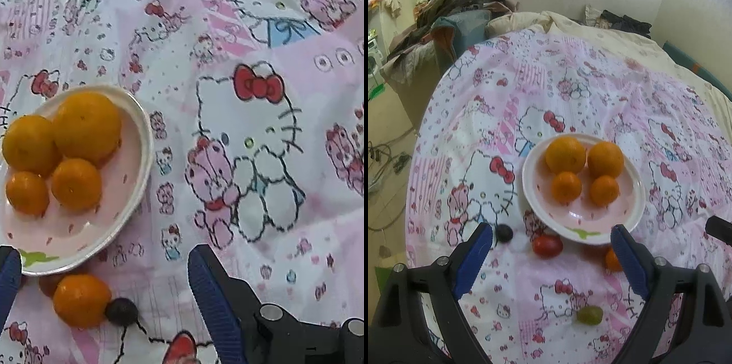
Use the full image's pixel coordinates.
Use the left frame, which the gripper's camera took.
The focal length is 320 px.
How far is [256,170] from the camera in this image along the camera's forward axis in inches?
8.81

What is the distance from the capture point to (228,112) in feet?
0.80

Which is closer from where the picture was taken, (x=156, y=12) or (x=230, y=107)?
(x=230, y=107)

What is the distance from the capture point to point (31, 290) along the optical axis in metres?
0.26

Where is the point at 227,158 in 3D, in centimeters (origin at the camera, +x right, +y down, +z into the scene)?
(3.4, -1.7, 23.5)

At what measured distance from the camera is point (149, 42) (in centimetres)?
31.5

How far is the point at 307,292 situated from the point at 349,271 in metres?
0.03

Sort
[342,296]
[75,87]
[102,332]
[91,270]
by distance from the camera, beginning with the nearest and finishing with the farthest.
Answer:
[342,296] < [102,332] < [91,270] < [75,87]

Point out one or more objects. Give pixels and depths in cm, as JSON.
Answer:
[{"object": "white plate", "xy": [140, 183], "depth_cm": 23.5}]

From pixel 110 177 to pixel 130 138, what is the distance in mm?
39

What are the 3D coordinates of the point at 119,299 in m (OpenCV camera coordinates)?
(-0.042, 0.085, 0.217)

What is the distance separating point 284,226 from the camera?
203 mm

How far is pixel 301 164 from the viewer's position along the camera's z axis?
20.9 cm

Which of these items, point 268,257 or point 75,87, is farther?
point 75,87

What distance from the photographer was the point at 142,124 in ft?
0.87

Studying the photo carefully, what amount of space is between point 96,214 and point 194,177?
9.4cm

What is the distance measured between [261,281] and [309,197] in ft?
0.21

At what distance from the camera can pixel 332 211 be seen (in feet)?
0.65
